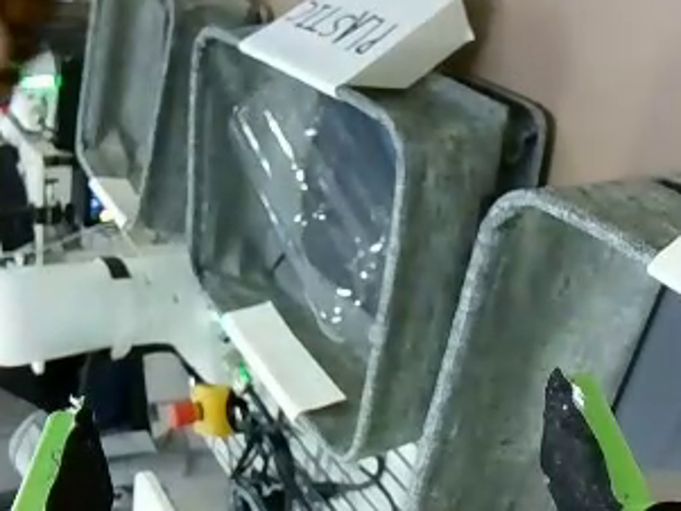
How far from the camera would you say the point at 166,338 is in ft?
2.988

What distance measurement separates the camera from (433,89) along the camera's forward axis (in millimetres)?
427

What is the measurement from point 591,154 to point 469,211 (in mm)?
69

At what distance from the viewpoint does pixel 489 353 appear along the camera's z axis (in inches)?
14.12

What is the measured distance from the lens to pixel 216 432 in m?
0.965

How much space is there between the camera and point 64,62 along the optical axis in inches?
58.07

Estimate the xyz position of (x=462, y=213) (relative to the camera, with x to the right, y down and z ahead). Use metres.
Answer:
(0.060, -0.020, 0.403)

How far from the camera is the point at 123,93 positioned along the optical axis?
0.803m

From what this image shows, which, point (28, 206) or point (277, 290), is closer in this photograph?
point (277, 290)

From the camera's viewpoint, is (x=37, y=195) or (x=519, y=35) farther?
(x=37, y=195)

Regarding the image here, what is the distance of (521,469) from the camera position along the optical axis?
0.396m

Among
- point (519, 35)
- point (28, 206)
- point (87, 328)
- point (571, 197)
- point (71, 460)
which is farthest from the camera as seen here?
point (28, 206)

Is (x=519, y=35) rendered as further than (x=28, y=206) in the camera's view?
No

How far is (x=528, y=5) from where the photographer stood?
1.398ft

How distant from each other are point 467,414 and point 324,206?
0.716ft

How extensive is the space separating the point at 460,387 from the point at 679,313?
10.8 centimetres

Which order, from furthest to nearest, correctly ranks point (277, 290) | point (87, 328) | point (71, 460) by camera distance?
point (87, 328) → point (277, 290) → point (71, 460)

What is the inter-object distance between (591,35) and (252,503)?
2.225 ft

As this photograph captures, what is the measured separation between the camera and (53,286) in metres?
0.841

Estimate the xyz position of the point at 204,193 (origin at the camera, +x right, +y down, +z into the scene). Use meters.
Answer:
(-0.102, -0.047, 0.613)

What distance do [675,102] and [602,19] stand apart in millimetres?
61

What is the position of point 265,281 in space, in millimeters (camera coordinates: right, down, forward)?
(-56, 20, 620)

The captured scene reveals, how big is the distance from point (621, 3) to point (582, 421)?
0.297 meters
